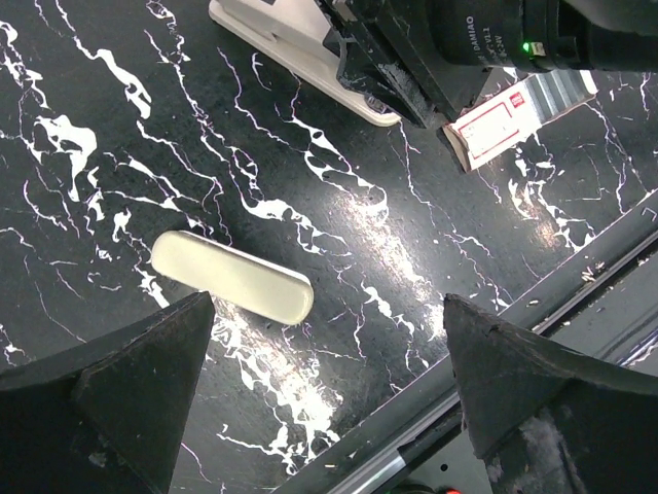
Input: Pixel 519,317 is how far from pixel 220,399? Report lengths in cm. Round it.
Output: 25
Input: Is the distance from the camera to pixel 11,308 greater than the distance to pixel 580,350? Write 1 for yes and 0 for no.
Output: 0
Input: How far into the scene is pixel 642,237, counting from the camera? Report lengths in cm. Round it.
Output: 35
